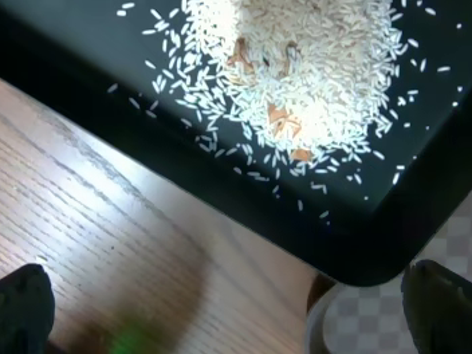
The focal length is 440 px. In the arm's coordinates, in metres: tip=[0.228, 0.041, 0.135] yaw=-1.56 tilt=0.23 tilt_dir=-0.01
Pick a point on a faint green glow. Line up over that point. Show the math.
Faint green glow: pixel (121, 339)
Spot straight below the gripper: (221, 135)
Error right in the image ≈ -0.061 m
Error up in the image ≈ -0.134 m
Image right, in the arm's axes = (cos(yaw), sin(yaw)) = (cos(-1.56), sin(-1.56)) = (0.011, -1.000)
Image up, in the arm's axes = (-sin(yaw), cos(yaw)) = (1.000, 0.011)
Move = error right * image right + error up * image up = -0.061 * (0.011, -1.000) + (-0.134) * (1.000, 0.011) = (-0.135, 0.060) m
New position = tip + move = (0.228, 0.041) + (-0.135, 0.060) = (0.093, 0.101) m
Length of the move = sqrt((-0.135)^2 + 0.060^2) = 0.148 m
Lined up before moving (within 0.02 m)? 0.148 >= 0.02, so no
